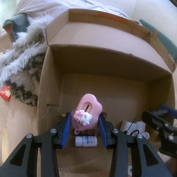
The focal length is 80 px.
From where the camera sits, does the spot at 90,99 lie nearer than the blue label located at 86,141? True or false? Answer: true
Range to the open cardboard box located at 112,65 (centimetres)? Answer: Roughly 15.2 centimetres from the viewpoint.
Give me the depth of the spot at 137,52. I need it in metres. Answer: 0.124 metres.
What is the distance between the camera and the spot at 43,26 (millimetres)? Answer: Roughly 127 millimetres from the viewpoint.
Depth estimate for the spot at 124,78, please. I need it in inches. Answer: Roughly 8.6 inches from the viewpoint.
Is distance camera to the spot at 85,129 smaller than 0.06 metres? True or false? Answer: false
